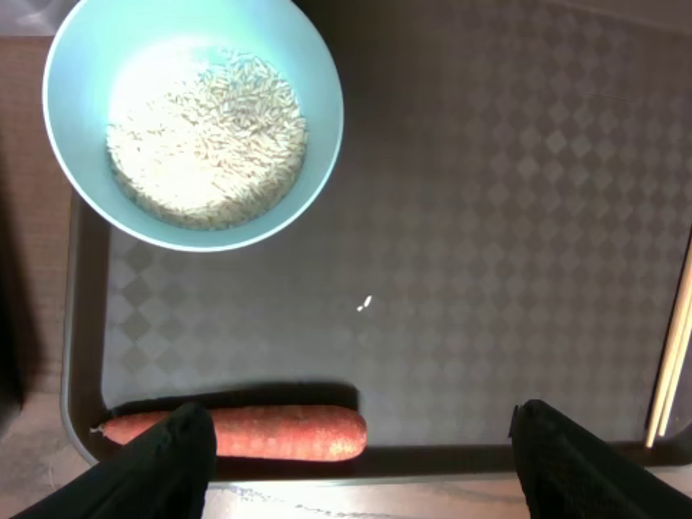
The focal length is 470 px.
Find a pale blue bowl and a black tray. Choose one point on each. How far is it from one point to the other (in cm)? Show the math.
Pale blue bowl: at (111, 28), depth ≈ 19.8 cm
Black tray: at (502, 214), depth ≈ 27.8 cm
Gap in the image plane ≈ 20.3 cm
Depth gap = 27.8 - 19.8 = 8.0 cm
Distance = √(gap in the image plane² + depth gap²) = √(20.3² + 8.0²) = 21.8 cm
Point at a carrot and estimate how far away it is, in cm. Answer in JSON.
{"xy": [306, 433], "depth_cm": 23.5}
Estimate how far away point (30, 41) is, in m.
0.220
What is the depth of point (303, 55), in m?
0.214
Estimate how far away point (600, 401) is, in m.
0.303
